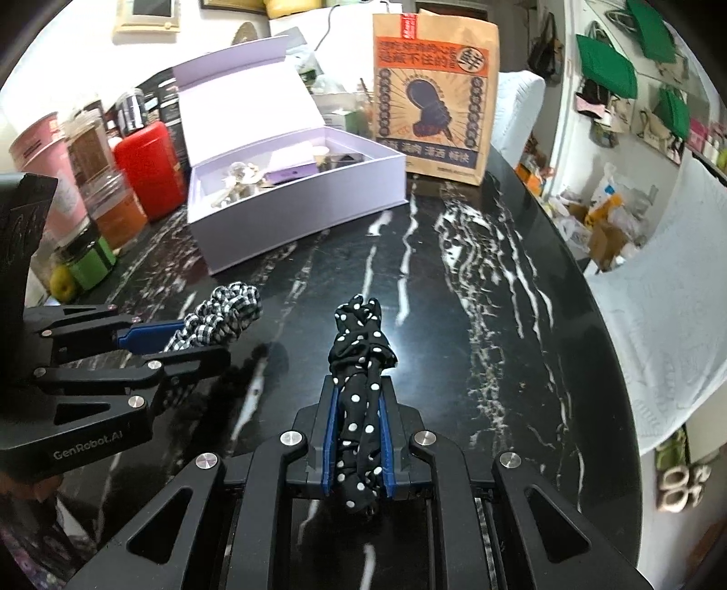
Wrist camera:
> how about the polka-dot scrunchie located at column 358, row 354, is it farther than 2 inches from the camera
(1) Yes
(2) No
1
> Find the distance between pixel column 346, row 128 and the camera.
(1) 11.2 inches
(2) 16.4 inches
2
> How far from the camera would you say pixel column 463, row 337 is?
(1) 9.8 inches
(2) 13.7 inches
(3) 19.2 inches
(4) 7.0 inches
4
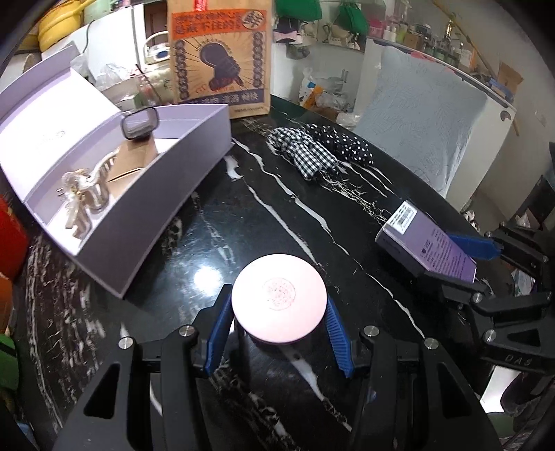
> how about pixel column 148, row 283, is it farther than 2 inches from the camera
(1) Yes
(2) No
1
> Find the distance between the purple box located at column 430, row 243 and the camera.
(1) 5.0 inches
(2) 3.3 inches
1
> How far from the camera would you say the black marble tabletop located at column 243, row 215 is?
(1) 23.6 inches
(2) 4.0 inches
(3) 7.2 inches
(4) 13.1 inches
3
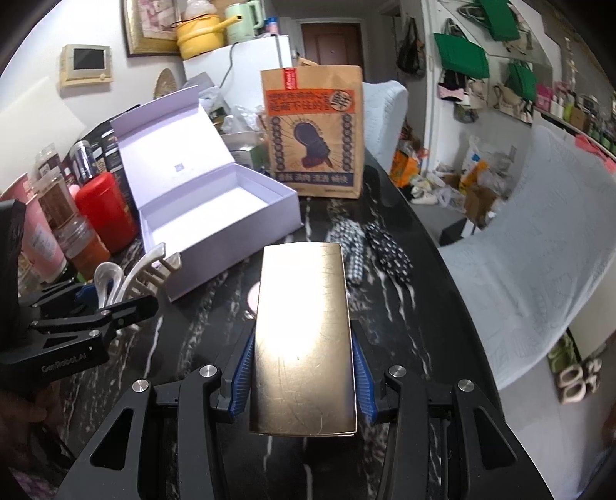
> how about the brown paper bag located at column 314, row 138, is it farther than 8 inches from the camera
(1) Yes
(2) No
1
> Find the distance between the gold metal hair clip located at column 304, row 338 and the camera.
(1) 8.0 inches
(2) 2.9 inches
(3) 5.7 inches
(4) 4.1 inches
4
> How far from the camera would you say pixel column 280, row 263 is?
(1) 2.4 inches
(2) 5.0 inches
(3) 10.4 inches
(4) 21.5 inches
2
